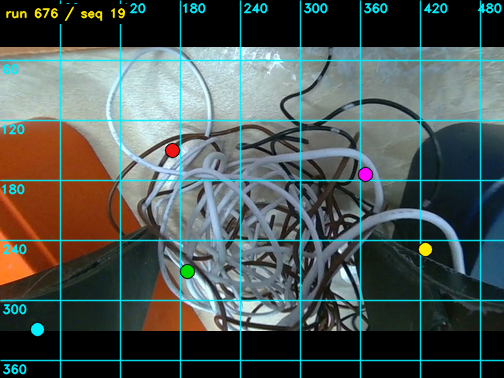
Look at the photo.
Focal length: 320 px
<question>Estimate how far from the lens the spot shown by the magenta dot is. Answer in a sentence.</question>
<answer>The estimated depth of the spot shown by the magenta dot from the camera is 14.9 cm.</answer>
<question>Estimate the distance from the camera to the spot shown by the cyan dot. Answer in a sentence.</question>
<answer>The spot shown by the cyan dot is at a depth of 7.2 cm.</answer>
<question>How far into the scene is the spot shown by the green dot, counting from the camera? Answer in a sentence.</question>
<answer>The distance from the camera to the spot shown by the green dot is 14.4 cm.</answer>
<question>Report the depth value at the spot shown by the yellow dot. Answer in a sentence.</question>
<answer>The estimated depth of the spot shown by the yellow dot from the camera is 12.3 cm.</answer>
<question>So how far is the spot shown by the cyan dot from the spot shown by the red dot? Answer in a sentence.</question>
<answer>A string stretched from the spot shown by the cyan dot to the spot shown by the red dot would measure 9.7 cm.</answer>
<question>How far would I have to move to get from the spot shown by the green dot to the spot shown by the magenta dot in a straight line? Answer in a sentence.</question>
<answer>The spot shown by the green dot and the spot shown by the magenta dot are 9.2 cm apart.</answer>
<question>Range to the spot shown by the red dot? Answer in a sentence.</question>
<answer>The spot shown by the red dot has a depth from the camera of 15.5 cm.</answer>
